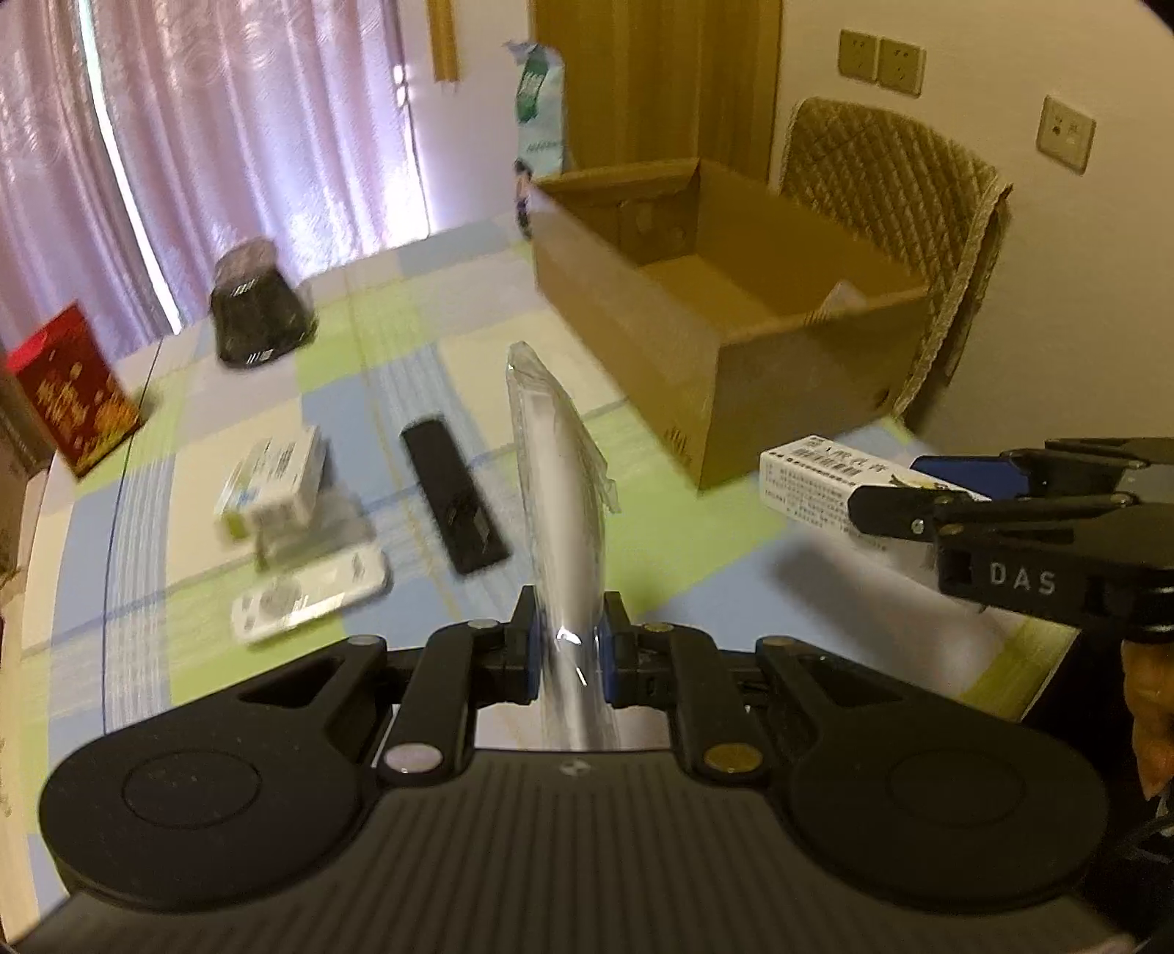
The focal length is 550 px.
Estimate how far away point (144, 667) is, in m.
0.283
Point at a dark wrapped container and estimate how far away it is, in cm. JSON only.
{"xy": [261, 309], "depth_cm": 49.9}
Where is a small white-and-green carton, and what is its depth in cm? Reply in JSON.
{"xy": [271, 478], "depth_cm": 33.9}
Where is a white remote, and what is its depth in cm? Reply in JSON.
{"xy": [308, 601], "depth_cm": 31.3}
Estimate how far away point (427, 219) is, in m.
1.454
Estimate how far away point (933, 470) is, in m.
0.197
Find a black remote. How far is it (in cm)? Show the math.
Position in the image: (456, 495)
Opposite edges: (428, 506), (475, 483)
Size in pixels = sqrt((475 - 428)**2 + (506 - 483)**2) = 52 px
Physical size ~ 3.7 cm
Depth = focal length * physical size / size in pixels = 550 * 3.7 / 52 = 39.1 cm
